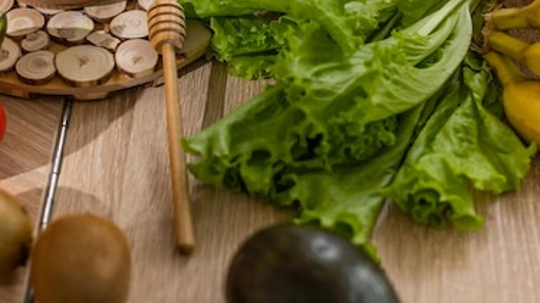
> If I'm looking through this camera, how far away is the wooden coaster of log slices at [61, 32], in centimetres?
82.8cm.
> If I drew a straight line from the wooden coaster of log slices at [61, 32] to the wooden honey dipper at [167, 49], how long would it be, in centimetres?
6.8cm.
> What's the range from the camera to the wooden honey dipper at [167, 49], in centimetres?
80.3cm.
